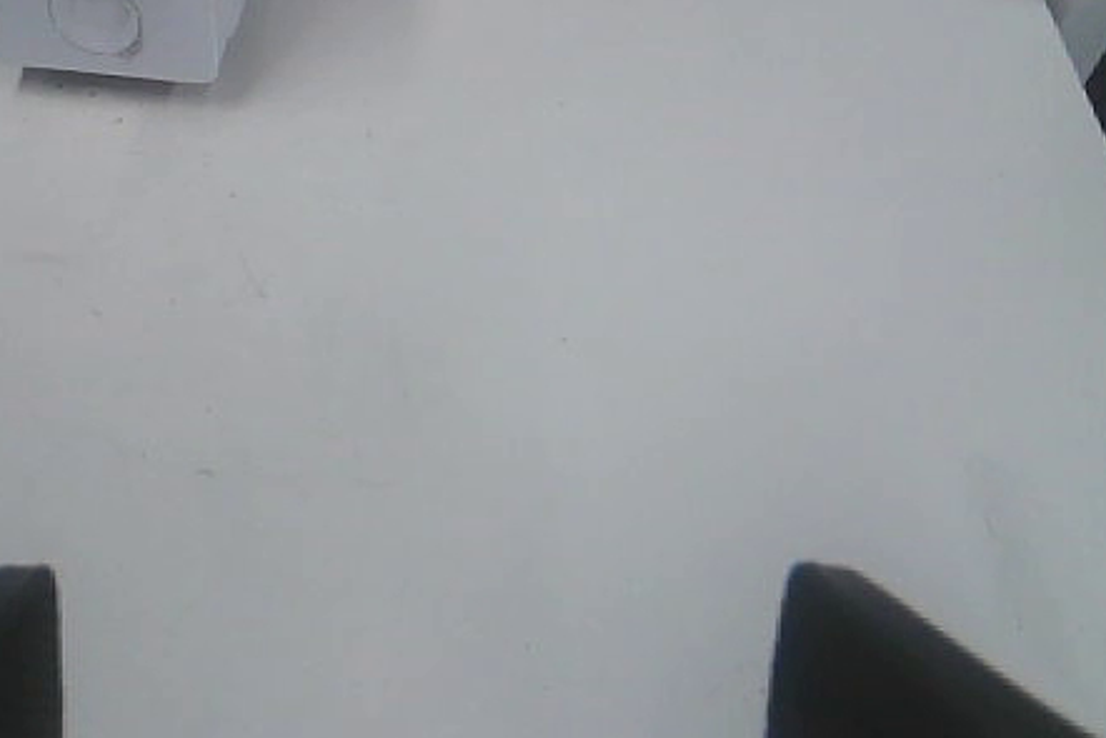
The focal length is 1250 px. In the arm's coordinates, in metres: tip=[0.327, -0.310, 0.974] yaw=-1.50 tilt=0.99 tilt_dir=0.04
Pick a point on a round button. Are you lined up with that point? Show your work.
Round button: pixel (91, 13)
Where the gripper would land if it went straight down: below the picture
Offset right in the picture ≈ -0.111 m
Offset up in the picture ≈ 0.346 m
Picture right, in the arm's axes = (cos(yaw), sin(yaw)) = (cos(-1.50), sin(-1.50)) = (0.071, -0.997)
Picture up, in the arm's axes = (-sin(yaw), cos(yaw)) = (0.997, 0.071)
Move = offset right × picture right + offset up × picture up = -0.111 × (0.071, -0.997) + 0.346 × (0.997, 0.071) = (0.337, 0.135) m
New position = tip + move = (0.327, -0.310) + (0.337, 0.135) = (0.664, -0.175) m
Length of the move = √(0.337² + 0.135²) = 0.363 m
Lined up (within 0.02 m)? 0.363 ≥ 0.02, so no
